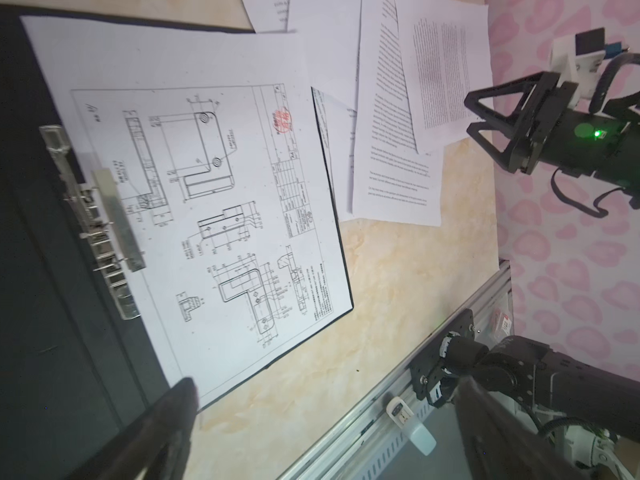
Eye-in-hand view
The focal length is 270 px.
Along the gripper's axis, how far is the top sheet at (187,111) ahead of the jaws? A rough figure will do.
7 in
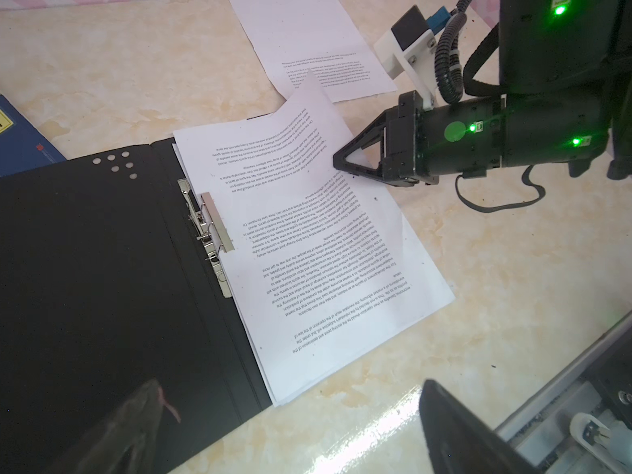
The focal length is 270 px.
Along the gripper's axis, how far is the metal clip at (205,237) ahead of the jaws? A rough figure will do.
8 in
